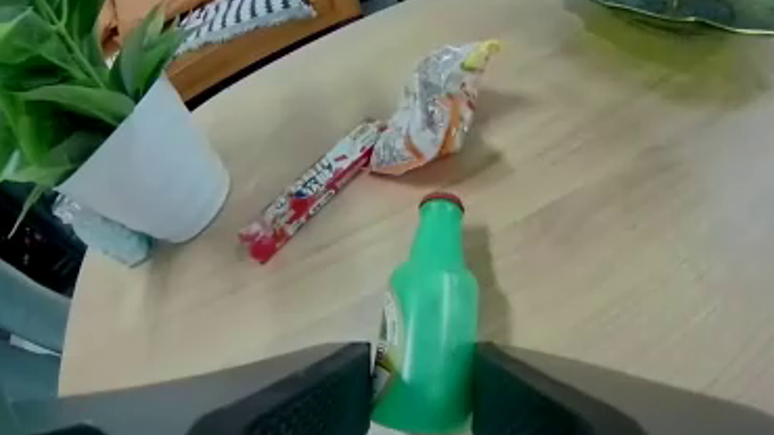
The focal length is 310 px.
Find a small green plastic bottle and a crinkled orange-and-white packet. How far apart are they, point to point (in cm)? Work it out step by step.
Small green plastic bottle: pixel (427, 339), depth ≈ 9.9 cm
Crinkled orange-and-white packet: pixel (431, 118), depth ≈ 16.4 cm
Offset across the image ≈ 8.8 cm
Depth offset = 16.4 − 9.9 = 6.5 cm
Straight-line distance = √(offset across the image² + depth offset²) = √(8.8² + 6.5²) = 10.9 cm
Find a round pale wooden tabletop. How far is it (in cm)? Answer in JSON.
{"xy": [699, 164], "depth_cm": 14.4}
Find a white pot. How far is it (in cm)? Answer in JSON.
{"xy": [145, 164], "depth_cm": 15.4}
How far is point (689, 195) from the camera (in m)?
0.14
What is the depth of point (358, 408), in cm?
9.1
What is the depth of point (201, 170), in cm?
19.6
